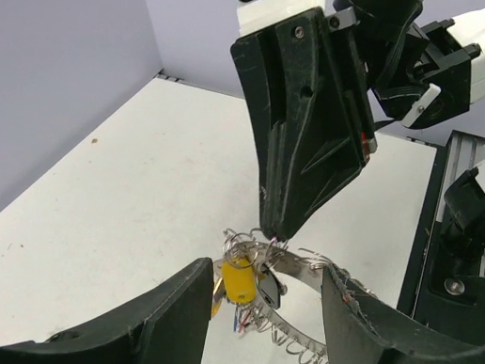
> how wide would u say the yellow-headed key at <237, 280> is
Approximately 1.8 cm.
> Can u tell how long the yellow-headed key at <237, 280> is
Around 2.8 cm, longest side.
